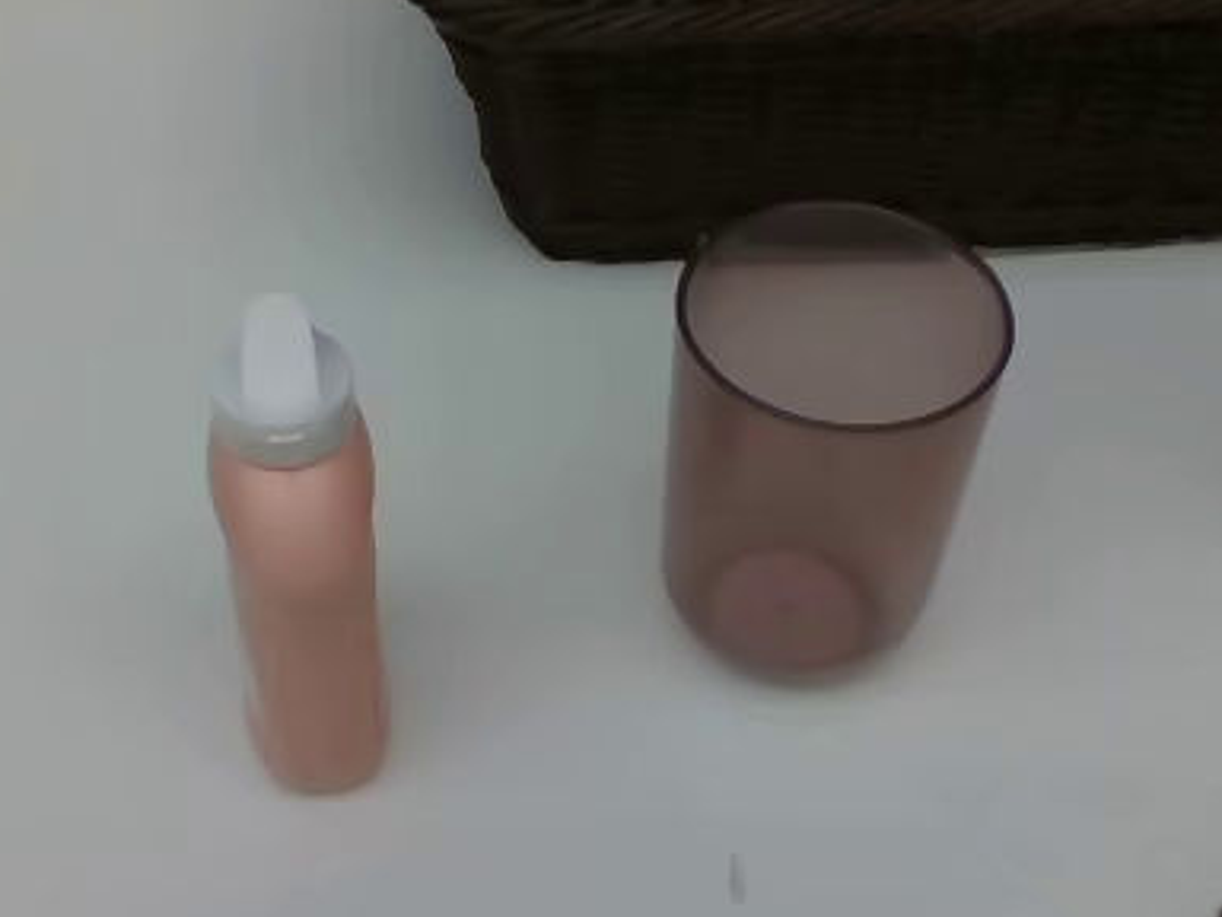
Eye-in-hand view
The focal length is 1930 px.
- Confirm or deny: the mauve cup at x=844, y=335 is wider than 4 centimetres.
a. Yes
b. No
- a
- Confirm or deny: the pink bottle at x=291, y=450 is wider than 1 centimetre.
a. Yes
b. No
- a
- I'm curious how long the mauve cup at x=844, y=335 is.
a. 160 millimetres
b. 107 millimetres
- b
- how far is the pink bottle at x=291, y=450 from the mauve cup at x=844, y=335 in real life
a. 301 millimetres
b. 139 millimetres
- b
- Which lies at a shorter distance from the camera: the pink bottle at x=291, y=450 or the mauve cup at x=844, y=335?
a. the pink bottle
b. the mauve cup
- a
